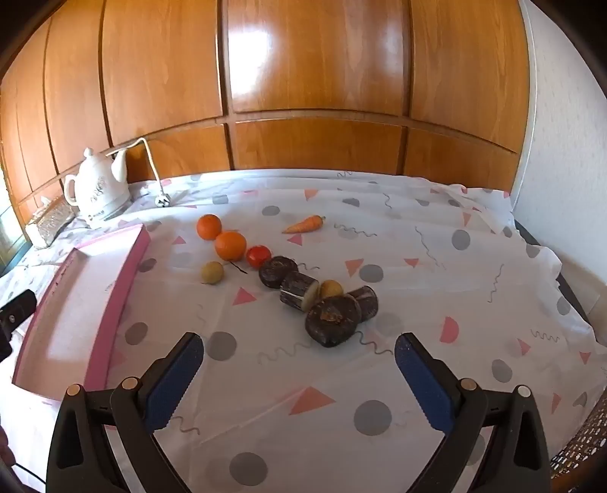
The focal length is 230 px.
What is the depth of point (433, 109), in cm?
35.9
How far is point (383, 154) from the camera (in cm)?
45.0
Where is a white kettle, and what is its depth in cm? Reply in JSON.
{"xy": [106, 197], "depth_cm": 39.2}
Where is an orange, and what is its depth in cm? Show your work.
Position in the image: (230, 244)
Opposite edges: (214, 246), (246, 246)
Span in the image = 246 - 214 = 32 px
Real span ~ 4.0 cm
Depth = focal length * real span / span in the image = 230 * 4.0 / 32 = 28.8 cm
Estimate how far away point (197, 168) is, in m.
0.496
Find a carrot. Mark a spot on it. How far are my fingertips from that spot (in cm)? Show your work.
Where the fingertips would meet: pixel (300, 328), depth ~ 12.9 cm
Carrot: pixel (313, 223), depth ~ 33.9 cm
Forward = object depth - fingertip depth = 33.9 - 12.9 = 21.0 cm
Right of the fingertips ~ 2.1 cm
Down from the fingertips ~ -9.7 cm
Total distance = sqrt(forward**2 + right**2 + down**2) = sqrt(21.0**2 + 2.1**2 + (-9.7)**2) = 23.2 cm
